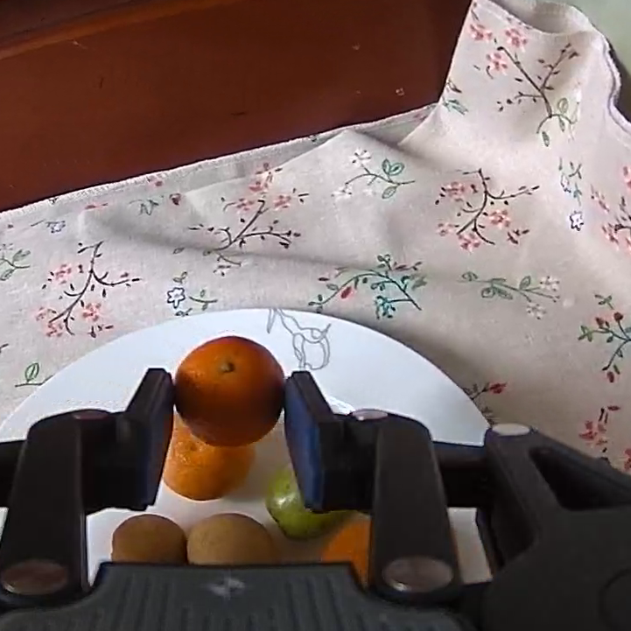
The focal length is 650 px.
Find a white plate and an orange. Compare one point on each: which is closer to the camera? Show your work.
White plate: pixel (362, 368), depth ≈ 23.8 cm
Orange: pixel (226, 380), depth ≈ 13.9 cm
Depths: 13.9 < 23.8
Answer: orange
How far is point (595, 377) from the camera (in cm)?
22.0
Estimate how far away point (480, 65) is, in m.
0.279
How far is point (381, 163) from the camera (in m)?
0.324
